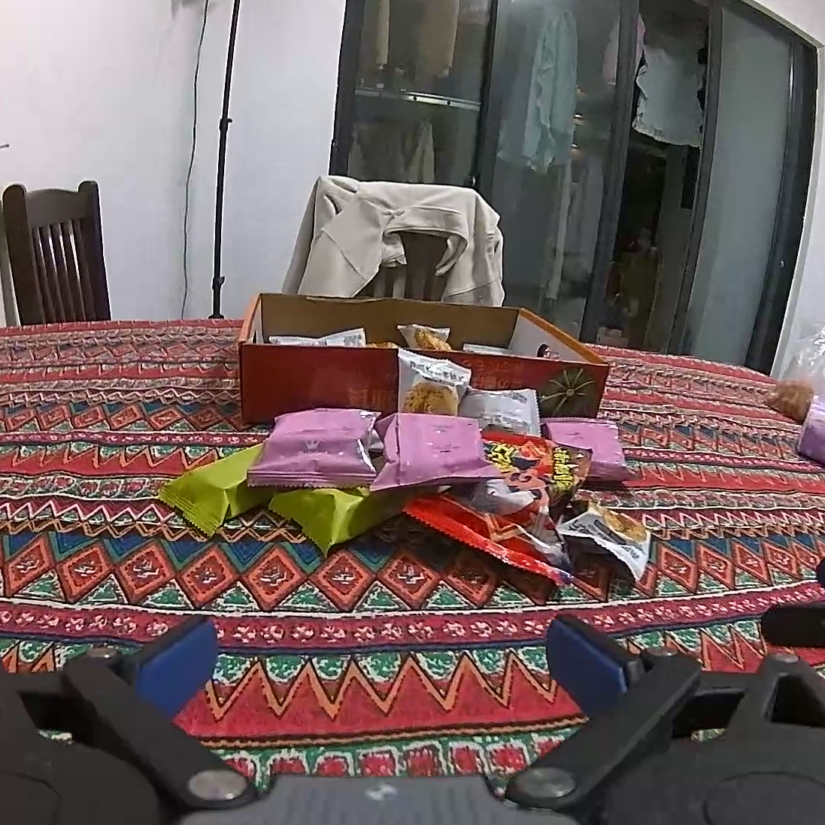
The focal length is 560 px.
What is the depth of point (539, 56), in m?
1.964
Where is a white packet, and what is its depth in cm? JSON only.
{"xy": [511, 411], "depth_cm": 43.7}
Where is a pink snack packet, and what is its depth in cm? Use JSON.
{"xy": [314, 448], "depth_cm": 33.1}
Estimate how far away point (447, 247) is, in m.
1.321
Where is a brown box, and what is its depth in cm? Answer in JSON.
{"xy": [281, 377], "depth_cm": 43.0}
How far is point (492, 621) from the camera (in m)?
0.272
